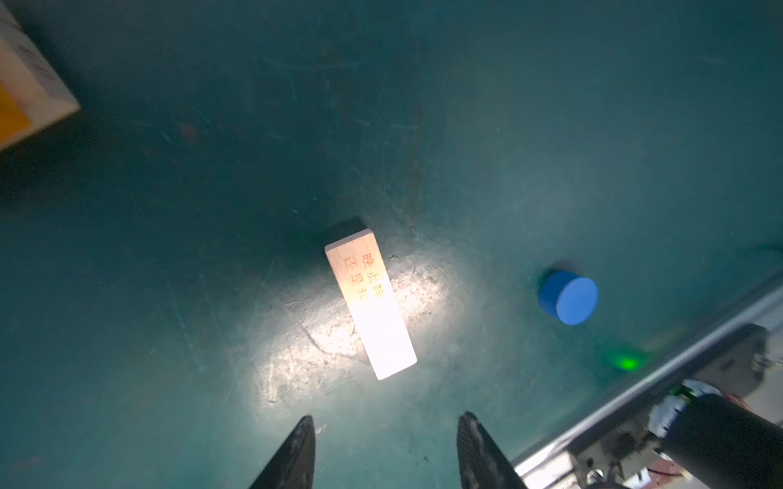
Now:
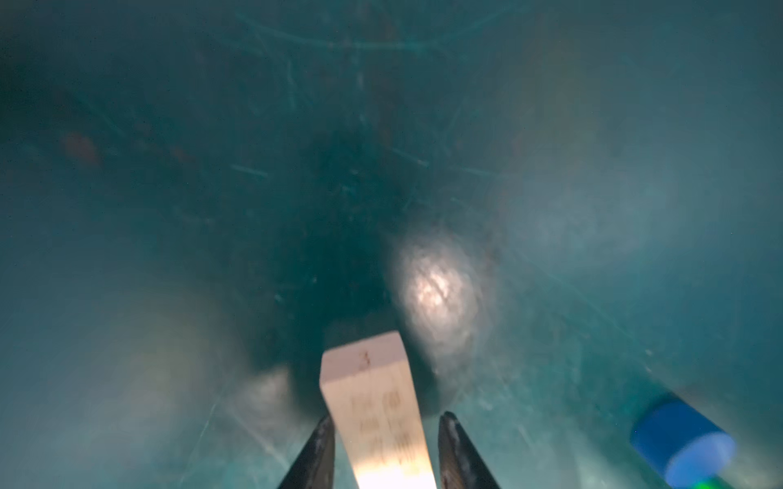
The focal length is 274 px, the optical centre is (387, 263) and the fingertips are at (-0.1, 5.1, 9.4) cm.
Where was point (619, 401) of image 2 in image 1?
[522, 273]
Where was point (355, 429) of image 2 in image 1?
[349, 276]
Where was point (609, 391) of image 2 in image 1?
[514, 265]
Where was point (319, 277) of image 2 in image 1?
[317, 196]
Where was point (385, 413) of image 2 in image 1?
[365, 269]
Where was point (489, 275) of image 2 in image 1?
[415, 188]
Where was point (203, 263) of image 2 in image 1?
[253, 192]
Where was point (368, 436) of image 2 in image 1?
[357, 286]
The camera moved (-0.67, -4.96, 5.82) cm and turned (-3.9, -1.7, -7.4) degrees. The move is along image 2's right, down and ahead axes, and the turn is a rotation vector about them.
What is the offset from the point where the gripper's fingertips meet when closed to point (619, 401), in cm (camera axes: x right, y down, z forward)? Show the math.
Same point in image 1: (522, 273)
Lens distortion: small
With the camera's turn undone = (522, 273) rotated by (3.9, 1.7, 7.4) degrees = (531, 272)
Disparity in y = 272 - 401 = -129 px
Pixels from centre = 272 - 263 = 9 px
Depth = (focal length × move down - pixels from centre × move ahead) / disparity = (274 × (-4.96) - 9 × 5.82) / (-129) = (-1359.04 - 52.38) / (-129) = -1411.42 / (-129) = 10.9 cm
Right of the camera ≈ 9.3 cm
Down from the camera ≈ 5.1 cm
Offset = (right, down, depth) - fingertips = (9.3, 5.1, 10.9) - (-0.1, 5.1, 9.4) = (9.4, 0.0, 1.5) cm
Between the fingers? no
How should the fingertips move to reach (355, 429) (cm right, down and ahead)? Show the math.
Same point in image 1: (349, 276)
Lens distortion: small
With the camera's turn undone = (349, 276) rotated by (3.9, 1.7, 7.4) degrees = (357, 253)
Disparity in y = 253 - 429 = -176 px
Pixels from centre = 253 - 263 = -10 px
Depth = (focal length × move down - pixels from centre × move ahead) / disparity = (274 × (-4.96) - (-10) × 5.82) / (-176) = (-1359.04 - (-58.2)) / (-176) = -1300.84 / (-176) = 7.4 cm
Right of the camera ≈ -0.8 cm
Down from the camera ≈ 4.1 cm
Offset = (right, down, depth) - fingertips = (-0.8, 4.1, 7.4) - (-0.1, 5.1, 9.4) = (-0.7, -1.0, -2.0) cm
Between the fingers? maybe
